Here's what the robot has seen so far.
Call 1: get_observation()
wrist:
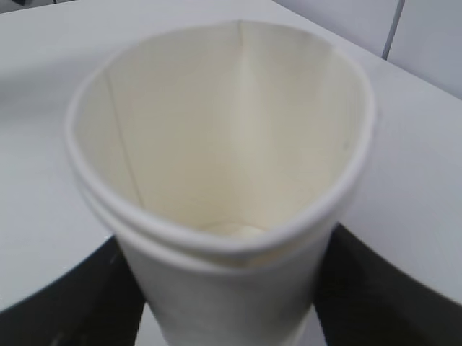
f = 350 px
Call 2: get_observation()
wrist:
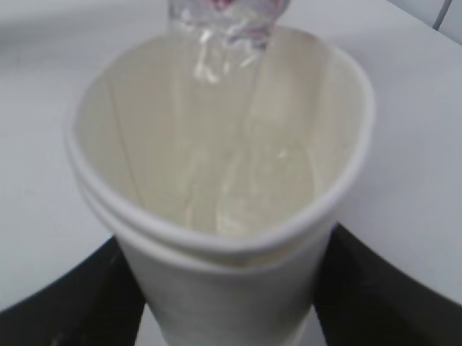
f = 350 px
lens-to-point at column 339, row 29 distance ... 390mm
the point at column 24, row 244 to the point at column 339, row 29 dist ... 356mm
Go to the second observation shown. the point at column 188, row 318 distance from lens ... 82mm
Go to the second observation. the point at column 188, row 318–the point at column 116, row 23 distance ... 390mm
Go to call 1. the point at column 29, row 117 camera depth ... 351mm
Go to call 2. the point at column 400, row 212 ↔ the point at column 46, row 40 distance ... 371mm
